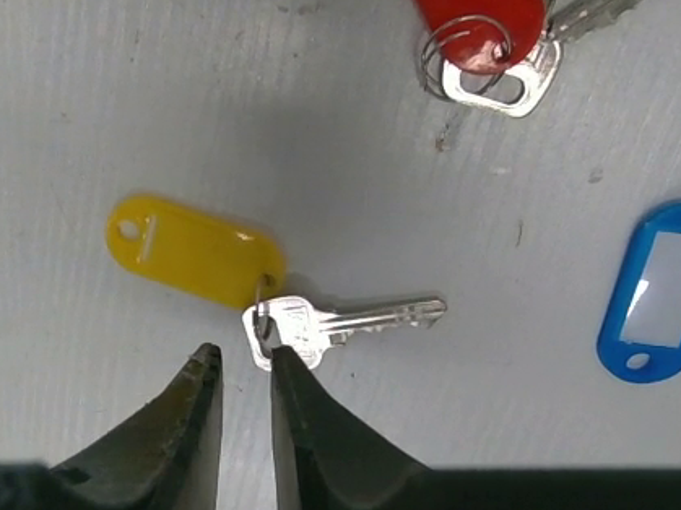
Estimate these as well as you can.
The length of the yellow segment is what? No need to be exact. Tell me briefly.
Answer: 5 centimetres or so.
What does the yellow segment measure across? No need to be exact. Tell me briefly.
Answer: That'd be about 2 centimetres.
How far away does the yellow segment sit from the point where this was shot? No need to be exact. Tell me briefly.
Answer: 17 centimetres or so.
